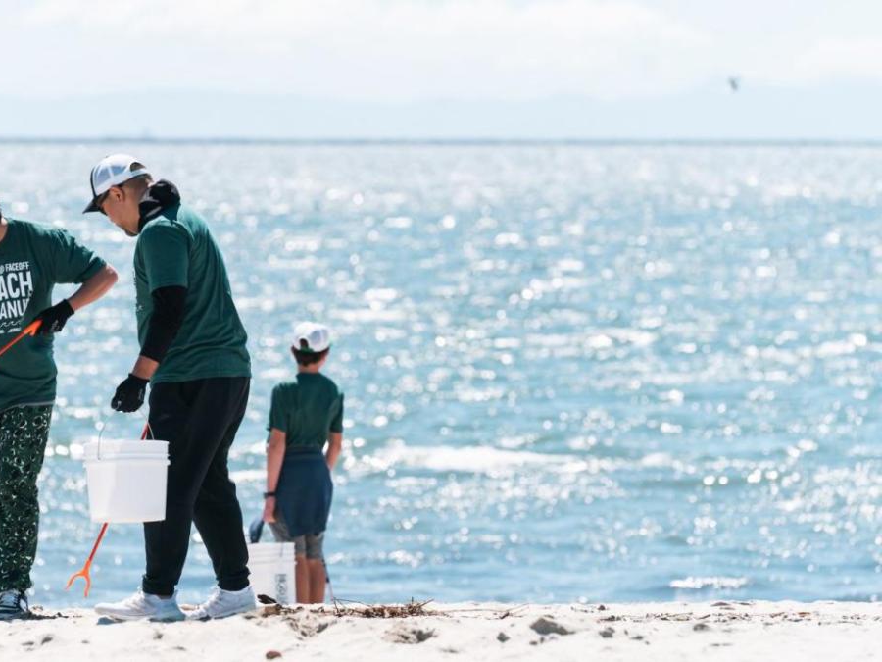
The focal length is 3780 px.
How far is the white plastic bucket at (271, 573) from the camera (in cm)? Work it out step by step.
Endpoints: (279, 542), (280, 604)
Real size ≈ 29.3 cm
Size in the image = √((280 − 279)² + (604 − 542)²) = 62 px
Depth = focal length × real size / size in the image = 3780 × 29.3 / 62 = 1786.4 cm
